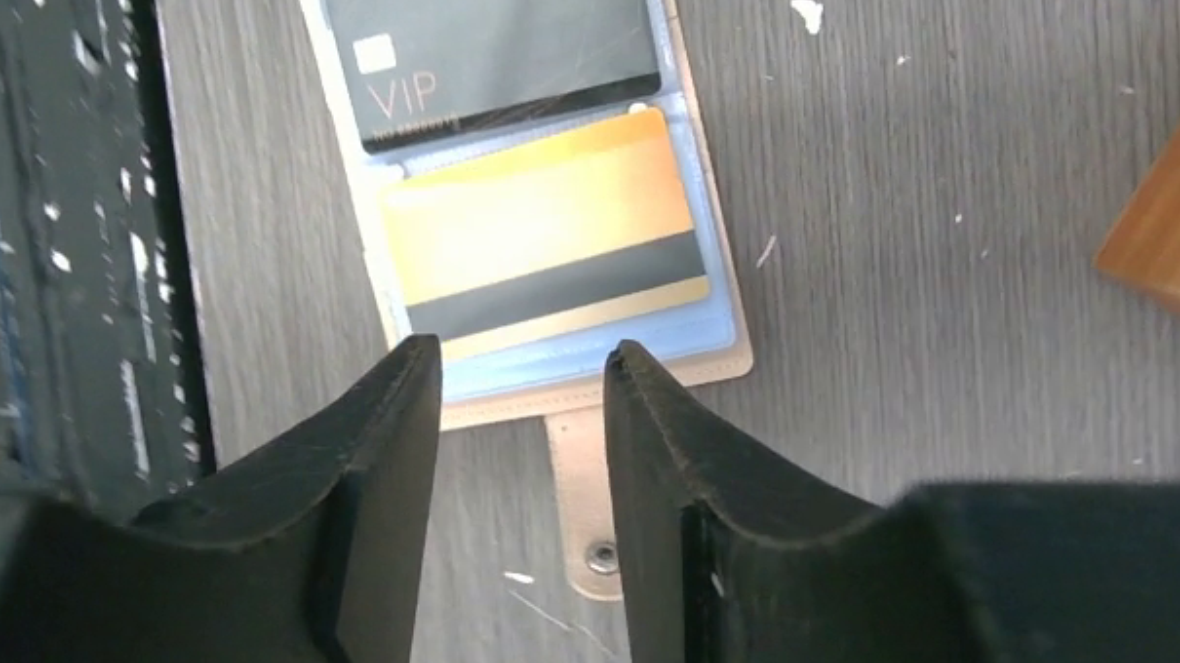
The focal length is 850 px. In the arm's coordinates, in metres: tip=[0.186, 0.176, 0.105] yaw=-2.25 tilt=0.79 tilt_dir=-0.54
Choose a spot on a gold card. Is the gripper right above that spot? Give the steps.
Gold card: at (541, 234)
Where the gripper would land: (564, 292)
Offset right in the picture ≈ -0.006 m
Offset up in the picture ≈ 0.016 m
Picture right, in the arm's axes = (cos(yaw), sin(yaw)) = (cos(-2.25), sin(-2.25)) = (-0.628, -0.778)
Picture up, in the arm's axes = (-sin(yaw), cos(yaw)) = (0.778, -0.628)
Move = offset right × picture right + offset up × picture up = -0.006 × (-0.628, -0.778) + 0.016 × (0.778, -0.628) = (0.016, -0.005) m
New position = tip + move = (0.186, 0.176) + (0.016, -0.005) = (0.202, 0.171) m
Distance to move = √(0.016² + (-0.005)²) = 0.017 m
Lined up (within 0.02 m)? 0.017 < 0.02, so yes
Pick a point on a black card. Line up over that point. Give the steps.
Black card: at (490, 20)
Where the gripper would land: (564, 292)
Offset right in the picture ≈ -0.019 m
Offset up in the picture ≈ 0.073 m
Picture right, in the arm's axes = (cos(yaw), sin(yaw)) = (cos(-2.25), sin(-2.25)) = (-0.628, -0.778)
Picture up, in the arm's axes = (-sin(yaw), cos(yaw)) = (0.778, -0.628)
Move = offset right × picture right + offset up × picture up = -0.019 × (-0.628, -0.778) + 0.073 × (0.778, -0.628) = (0.069, -0.031) m
New position = tip + move = (0.186, 0.176) + (0.069, -0.031) = (0.255, 0.145) m
Distance to move = √(0.069² + (-0.031)²) = 0.076 m
Already lined up (within 0.02 m)? 0.076 ≥ 0.02, so no
